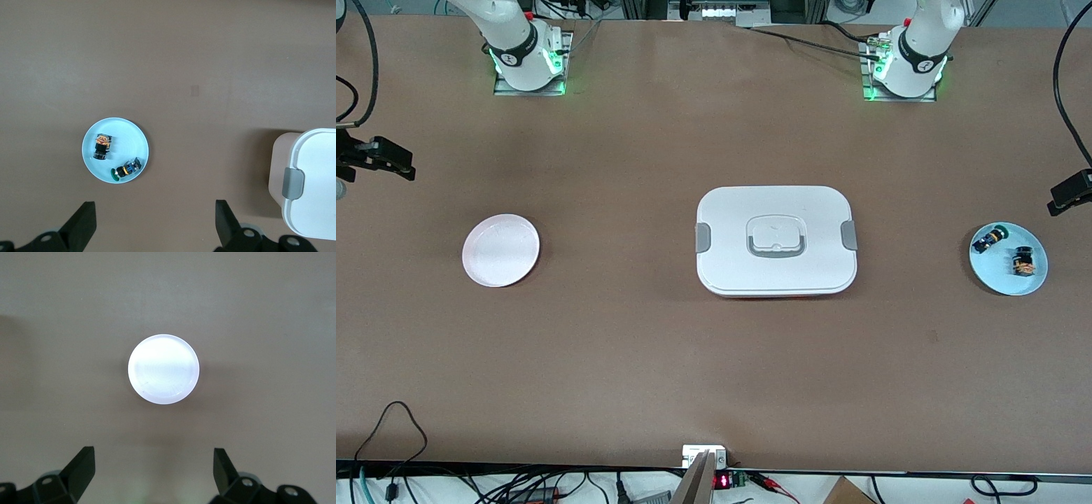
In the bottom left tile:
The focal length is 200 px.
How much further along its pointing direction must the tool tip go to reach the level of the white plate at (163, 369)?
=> Roughly 15.2 inches.
